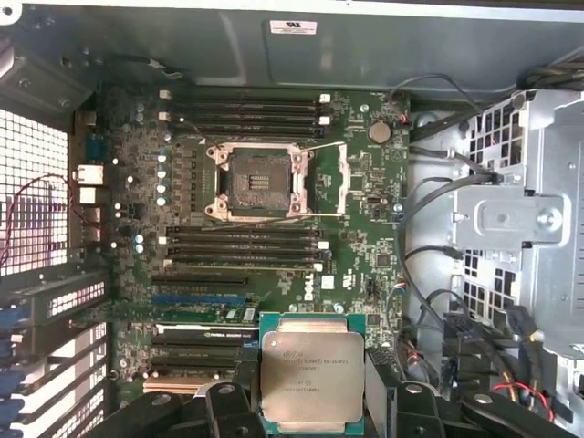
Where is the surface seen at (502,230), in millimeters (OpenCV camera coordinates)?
(160, 5, 272)

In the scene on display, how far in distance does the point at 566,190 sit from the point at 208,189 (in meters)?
0.301

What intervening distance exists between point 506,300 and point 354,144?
0.190 m

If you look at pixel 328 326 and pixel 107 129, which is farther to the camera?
pixel 107 129

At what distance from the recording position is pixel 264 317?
151mm

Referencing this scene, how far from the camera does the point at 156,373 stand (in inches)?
13.58

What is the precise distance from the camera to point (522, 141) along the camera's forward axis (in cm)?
27.7

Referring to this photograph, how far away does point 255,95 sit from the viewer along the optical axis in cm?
35.0

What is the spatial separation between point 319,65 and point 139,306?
10.26 inches

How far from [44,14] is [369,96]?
10.33 inches

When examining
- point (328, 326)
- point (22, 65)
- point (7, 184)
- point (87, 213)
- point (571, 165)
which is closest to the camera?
point (328, 326)

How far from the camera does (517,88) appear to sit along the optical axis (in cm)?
32.2

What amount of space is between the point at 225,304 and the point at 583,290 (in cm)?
29.3

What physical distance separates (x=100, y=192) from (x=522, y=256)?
14.24 inches

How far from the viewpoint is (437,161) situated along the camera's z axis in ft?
1.206

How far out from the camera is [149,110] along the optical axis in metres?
0.349

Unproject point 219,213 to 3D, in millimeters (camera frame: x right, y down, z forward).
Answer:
(-70, -9, 350)

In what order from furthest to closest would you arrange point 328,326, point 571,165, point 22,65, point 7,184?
point 571,165 > point 7,184 > point 22,65 > point 328,326

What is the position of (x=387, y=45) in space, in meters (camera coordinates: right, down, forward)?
(0.069, -0.129, 0.259)

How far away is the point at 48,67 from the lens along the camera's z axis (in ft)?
0.800

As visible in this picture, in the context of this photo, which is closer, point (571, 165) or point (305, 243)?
point (571, 165)

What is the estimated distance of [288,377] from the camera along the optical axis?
0.149 metres

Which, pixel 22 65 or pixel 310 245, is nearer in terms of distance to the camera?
pixel 22 65
